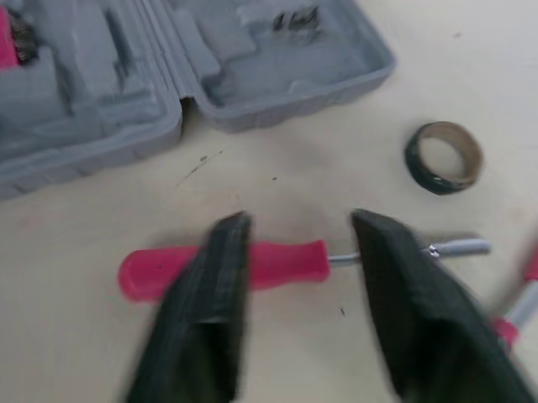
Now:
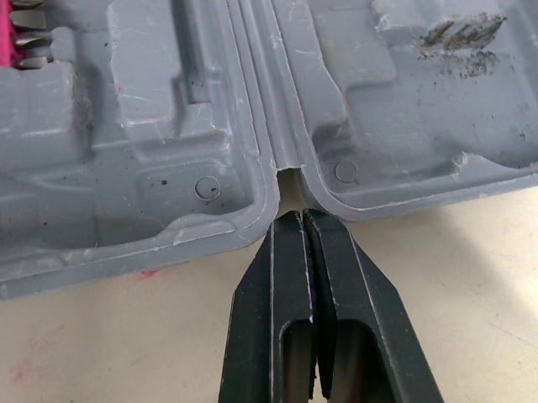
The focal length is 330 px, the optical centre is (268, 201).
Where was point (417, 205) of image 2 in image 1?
[263, 102]
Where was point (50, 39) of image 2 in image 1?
[38, 54]
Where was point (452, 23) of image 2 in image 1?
[284, 14]
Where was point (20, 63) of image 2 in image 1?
[22, 67]
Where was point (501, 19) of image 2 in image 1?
[314, 8]
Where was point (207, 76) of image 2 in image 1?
[135, 61]
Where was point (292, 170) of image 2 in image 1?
[194, 101]
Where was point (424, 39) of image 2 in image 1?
[272, 26]
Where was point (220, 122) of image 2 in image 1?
[146, 82]
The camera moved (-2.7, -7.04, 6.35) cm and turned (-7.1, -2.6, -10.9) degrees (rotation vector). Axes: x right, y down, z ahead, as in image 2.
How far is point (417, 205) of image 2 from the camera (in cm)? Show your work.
Same point in image 1: (263, 102)
Lens distortion: small
With the camera's turn undone = (263, 102) rotated by (7.1, 2.6, 10.9) degrees = (302, 58)
Disparity in y = 58 - 205 = -147 px
Pixels from centre = 58 - 201 = -143 px
Depth = (focal length * move down - pixels from centre * move ahead) / disparity = (330 * (-7.04) - (-143) * 6.35) / (-147) = (-2323.2 - (-908.05)) / (-147) = -1415.15 / (-147) = 9.6 cm
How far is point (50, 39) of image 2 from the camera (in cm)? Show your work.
Same point in image 1: (38, 54)
Lens distortion: small
With the camera's turn undone = (38, 54) rotated by (7.1, 2.6, 10.9) degrees = (80, -35)
Disparity in y = -35 - 39 = -74 px
Pixels from centre = -35 - 201 = -236 px
Depth = (focal length * move down - pixels from centre * move ahead) / disparity = (330 * (-7.04) - (-236) * 6.35) / (-74) = (-2323.2 - (-1498.6)) / (-74) = -824.6 / (-74) = 11.1 cm
